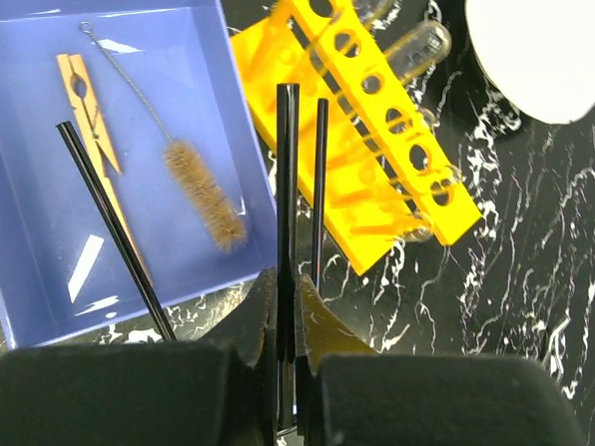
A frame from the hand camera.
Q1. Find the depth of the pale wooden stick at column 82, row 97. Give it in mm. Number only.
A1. 284

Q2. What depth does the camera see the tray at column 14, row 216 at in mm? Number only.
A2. 258

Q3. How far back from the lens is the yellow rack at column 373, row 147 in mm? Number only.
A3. 292

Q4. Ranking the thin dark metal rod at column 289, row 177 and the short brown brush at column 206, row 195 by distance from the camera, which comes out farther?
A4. short brown brush

